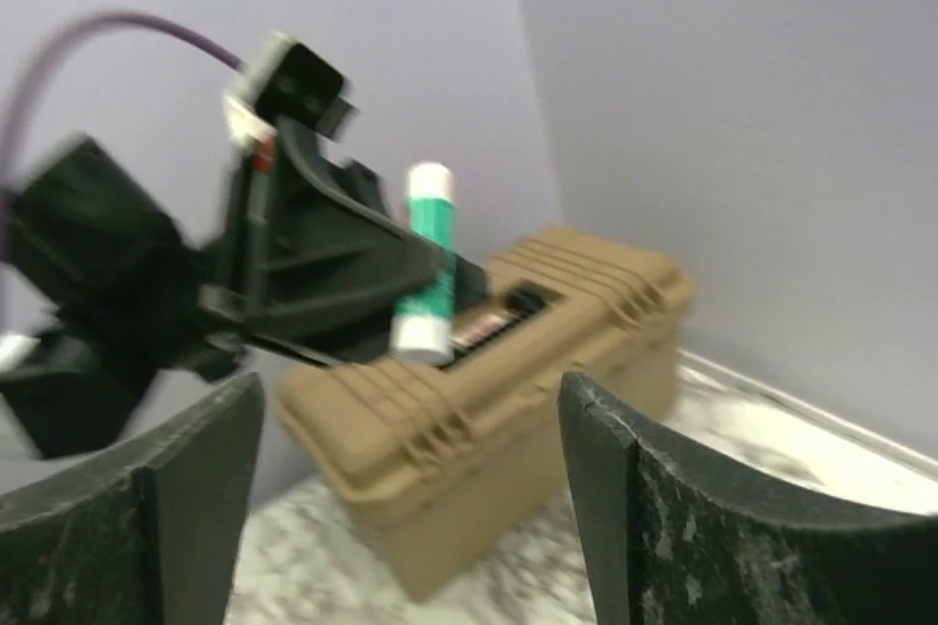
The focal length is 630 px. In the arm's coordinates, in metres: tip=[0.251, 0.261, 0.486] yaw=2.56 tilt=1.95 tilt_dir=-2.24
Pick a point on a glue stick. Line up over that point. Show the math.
Glue stick: at (423, 317)
Where the gripper would land: below the image
Offset right in the image ≈ -0.002 m
Offset up in the image ≈ 0.070 m
Image right, in the arm's axes = (cos(yaw), sin(yaw)) = (cos(2.56), sin(2.56)) = (-0.836, 0.549)
Image up, in the arm's axes = (-sin(yaw), cos(yaw)) = (-0.549, -0.836)
Move = offset right × image right + offset up × image up = -0.002 × (-0.836, 0.549) + 0.070 × (-0.549, -0.836) = (-0.037, -0.060) m
Goal = tip + move = (0.251, 0.261) + (-0.037, -0.060) = (0.214, 0.201) m
Length of the move = √((-0.037)² + (-0.060)²) = 0.070 m
Lined up already (within 0.02 m)? 0.070 ≥ 0.02, so no
